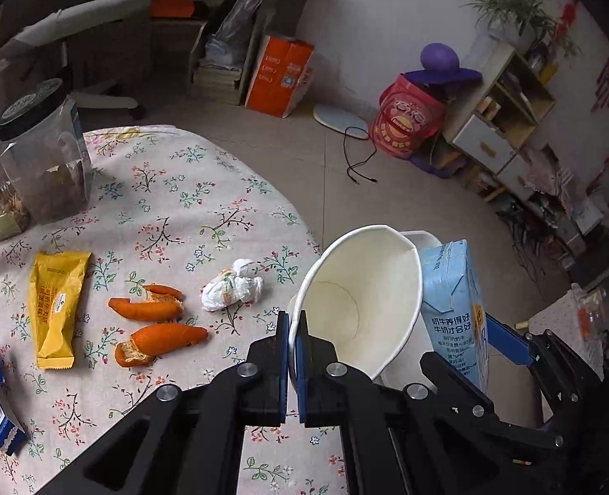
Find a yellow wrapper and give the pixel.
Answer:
(57, 306)

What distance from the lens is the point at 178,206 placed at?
277mm

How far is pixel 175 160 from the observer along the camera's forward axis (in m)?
0.311

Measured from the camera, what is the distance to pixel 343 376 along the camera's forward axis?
74mm

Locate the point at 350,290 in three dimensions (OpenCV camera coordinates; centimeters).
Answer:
(2.7, 2.5, 14.7)

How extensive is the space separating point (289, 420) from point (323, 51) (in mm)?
1299

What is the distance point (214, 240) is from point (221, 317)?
87mm

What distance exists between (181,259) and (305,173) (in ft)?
2.035

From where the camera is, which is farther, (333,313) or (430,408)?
(333,313)

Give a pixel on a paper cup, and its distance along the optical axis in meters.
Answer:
[359,297], 0.147 meters

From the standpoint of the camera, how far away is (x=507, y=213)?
1.233 m

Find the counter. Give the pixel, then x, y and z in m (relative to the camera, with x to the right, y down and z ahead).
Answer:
(163, 213), at (-0.161, -0.040, 0.261)

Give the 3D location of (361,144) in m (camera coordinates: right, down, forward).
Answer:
(0.249, -0.445, 1.034)

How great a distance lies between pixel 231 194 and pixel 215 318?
163 millimetres

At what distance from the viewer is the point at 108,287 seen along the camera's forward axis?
201mm

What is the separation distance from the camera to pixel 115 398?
15.1cm

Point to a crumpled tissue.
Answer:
(232, 291)

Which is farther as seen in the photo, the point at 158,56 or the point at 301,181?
the point at 158,56

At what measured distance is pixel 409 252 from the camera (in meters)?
0.123

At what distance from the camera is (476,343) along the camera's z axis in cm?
10.7

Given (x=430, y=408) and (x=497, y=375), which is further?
(x=497, y=375)
